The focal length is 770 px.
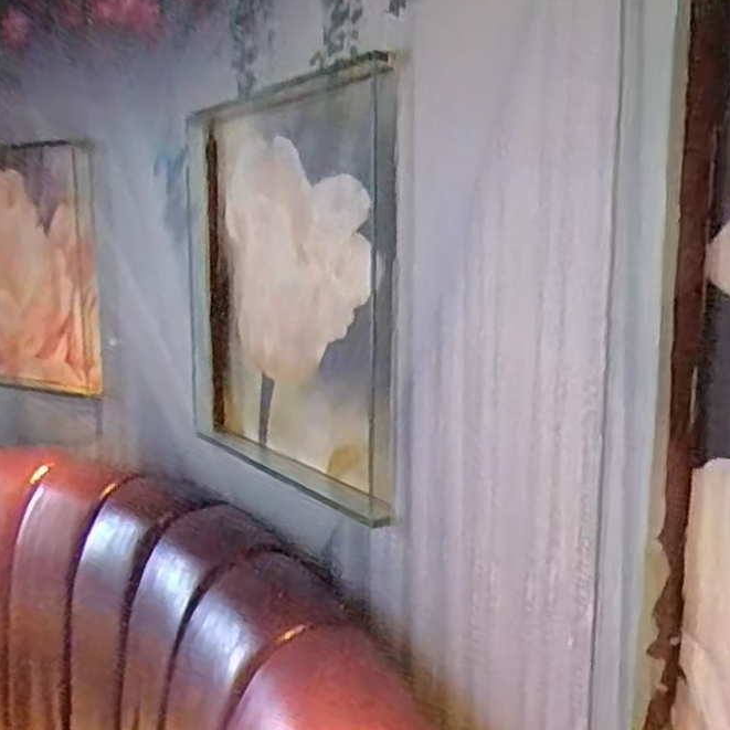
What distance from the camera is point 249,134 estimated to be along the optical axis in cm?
103.0

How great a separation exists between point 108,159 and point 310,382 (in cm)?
58.9

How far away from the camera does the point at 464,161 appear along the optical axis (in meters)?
0.678

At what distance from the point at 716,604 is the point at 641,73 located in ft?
1.010

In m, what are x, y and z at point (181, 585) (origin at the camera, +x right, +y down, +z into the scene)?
(-0.260, 0.313, 1.094)

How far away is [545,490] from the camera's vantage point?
1.959ft

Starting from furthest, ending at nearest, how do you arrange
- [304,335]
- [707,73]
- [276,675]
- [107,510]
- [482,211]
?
[107,510], [304,335], [276,675], [482,211], [707,73]

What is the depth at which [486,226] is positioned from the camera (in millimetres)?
654

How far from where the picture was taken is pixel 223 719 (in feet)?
2.966

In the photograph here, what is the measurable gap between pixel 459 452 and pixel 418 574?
19.6cm

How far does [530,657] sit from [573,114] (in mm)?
430

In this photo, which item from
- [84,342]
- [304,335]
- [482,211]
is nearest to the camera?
[482,211]

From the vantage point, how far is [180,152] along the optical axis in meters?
1.197

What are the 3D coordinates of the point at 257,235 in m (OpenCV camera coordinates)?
(-0.156, -0.188, 1.123)

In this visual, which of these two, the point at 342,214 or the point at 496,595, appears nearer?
the point at 496,595

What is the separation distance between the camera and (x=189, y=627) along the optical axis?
1044mm

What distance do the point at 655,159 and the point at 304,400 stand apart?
71.3cm

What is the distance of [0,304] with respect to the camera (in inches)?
63.68

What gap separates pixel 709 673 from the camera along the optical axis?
45.3 centimetres

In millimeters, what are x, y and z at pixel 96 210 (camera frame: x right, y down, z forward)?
(-495, -285, 1422)

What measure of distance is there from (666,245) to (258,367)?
0.812 metres

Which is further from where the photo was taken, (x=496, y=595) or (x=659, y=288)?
(x=496, y=595)

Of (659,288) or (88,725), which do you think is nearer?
(659,288)
